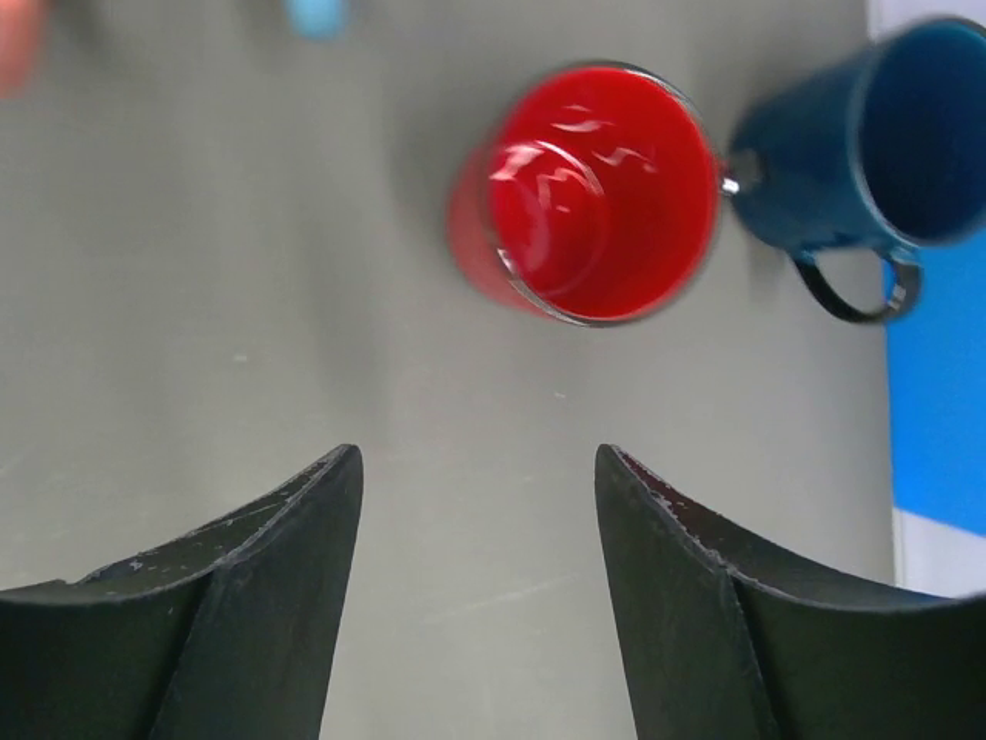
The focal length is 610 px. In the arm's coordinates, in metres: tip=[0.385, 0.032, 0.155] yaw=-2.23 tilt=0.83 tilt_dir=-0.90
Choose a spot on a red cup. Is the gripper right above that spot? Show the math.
Red cup: at (593, 195)
Going straight down, the gripper lands at: (407, 397)
Gap right in the picture ≈ 0.088 m
Gap up in the picture ≈ 0.096 m
Picture right, in the arm's axes = (cos(yaw), sin(yaw)) = (cos(-2.23), sin(-2.23)) = (-0.612, -0.790)
Picture up, in the arm's axes = (-sin(yaw), cos(yaw)) = (0.790, -0.612)
Move = gap right * picture right + gap up * picture up = 0.088 * (-0.612, -0.790) + 0.096 * (0.790, -0.612) = (0.022, -0.128) m
Target = tip + move = (0.385, 0.032) + (0.022, -0.128) = (0.407, -0.096) m
Distance to move = sqrt(0.022^2 + (-0.128)^2) = 0.130 m
Lined up (within 0.02 m)? 0.130 >= 0.02, so no
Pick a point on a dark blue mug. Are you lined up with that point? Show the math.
Dark blue mug: at (871, 147)
Going straight down, the gripper lands at: (407, 397)
Gap right in the picture ≈ 0.224 m
Gap up in the picture ≈ 0.123 m
Picture right, in the arm's axes = (cos(yaw), sin(yaw)) = (cos(-2.23), sin(-2.23)) = (-0.612, -0.790)
Picture up, in the arm's axes = (-sin(yaw), cos(yaw)) = (0.790, -0.612)
Move = gap right * picture right + gap up * picture up = 0.224 * (-0.612, -0.790) + 0.123 * (0.790, -0.612) = (-0.040, -0.252) m
Target = tip + move = (0.385, 0.032) + (-0.040, -0.252) = (0.345, -0.220) m
Distance to move = sqrt((-0.040)^2 + (-0.252)^2) = 0.255 m
Lined up (within 0.02 m)? 0.255 >= 0.02, so no
